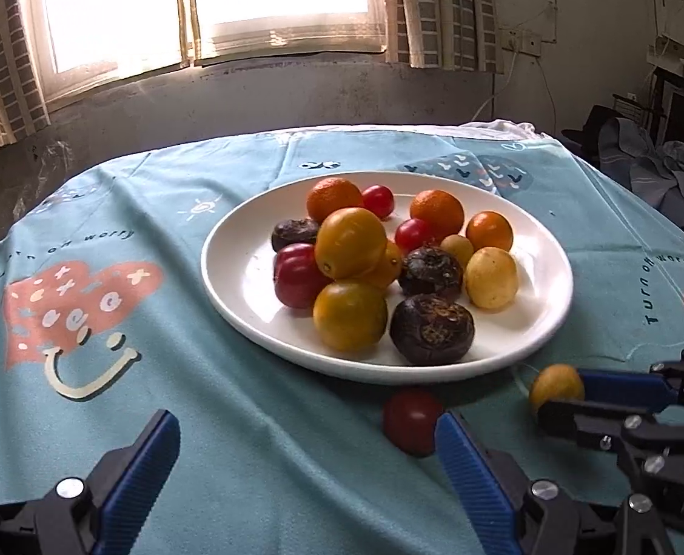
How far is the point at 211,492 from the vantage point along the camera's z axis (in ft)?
0.447

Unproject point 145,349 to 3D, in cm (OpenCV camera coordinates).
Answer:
(-11.8, 4.2, 20.0)

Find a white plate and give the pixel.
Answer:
(240,298)

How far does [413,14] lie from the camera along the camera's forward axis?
72.0cm

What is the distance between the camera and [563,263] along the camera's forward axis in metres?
0.223

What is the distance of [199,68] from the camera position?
2.868ft

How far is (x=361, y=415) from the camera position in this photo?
169 millimetres

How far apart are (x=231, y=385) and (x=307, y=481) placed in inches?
2.54

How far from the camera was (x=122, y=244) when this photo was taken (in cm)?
29.9

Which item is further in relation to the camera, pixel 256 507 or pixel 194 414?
pixel 194 414

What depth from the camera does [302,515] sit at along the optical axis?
13.1cm

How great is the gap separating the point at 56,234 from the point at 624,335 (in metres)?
0.555

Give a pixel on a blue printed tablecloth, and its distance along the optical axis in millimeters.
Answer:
[246, 504], 133 millimeters

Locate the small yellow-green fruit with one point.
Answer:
[555, 386]

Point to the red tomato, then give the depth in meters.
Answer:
[410,416], 0.152 meters

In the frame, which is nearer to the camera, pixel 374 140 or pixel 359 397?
pixel 359 397

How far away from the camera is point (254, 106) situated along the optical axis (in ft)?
3.193

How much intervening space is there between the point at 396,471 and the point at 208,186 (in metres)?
0.354

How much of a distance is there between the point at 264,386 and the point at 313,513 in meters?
0.071

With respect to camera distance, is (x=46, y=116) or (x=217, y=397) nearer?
(x=217, y=397)

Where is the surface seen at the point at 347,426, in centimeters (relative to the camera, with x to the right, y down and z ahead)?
(0.4, 6.9, 16.4)
